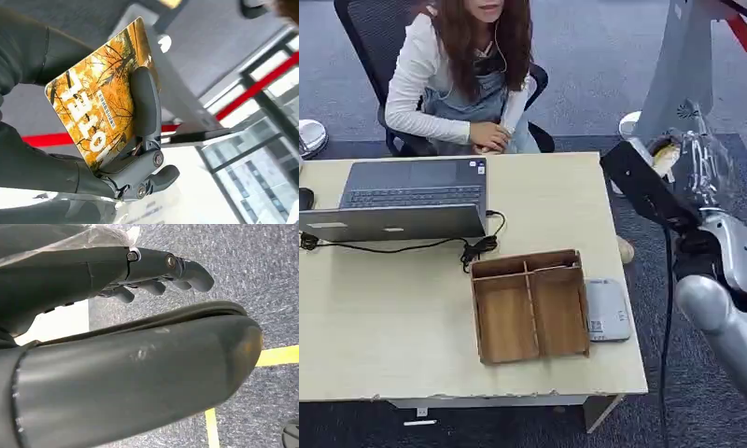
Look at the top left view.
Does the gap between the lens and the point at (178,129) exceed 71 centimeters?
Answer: yes
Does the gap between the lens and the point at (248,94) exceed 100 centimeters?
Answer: yes
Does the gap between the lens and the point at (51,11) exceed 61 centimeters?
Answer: yes
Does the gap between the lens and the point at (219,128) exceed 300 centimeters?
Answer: no
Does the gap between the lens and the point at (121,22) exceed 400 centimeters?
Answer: no
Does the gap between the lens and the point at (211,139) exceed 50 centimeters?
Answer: yes
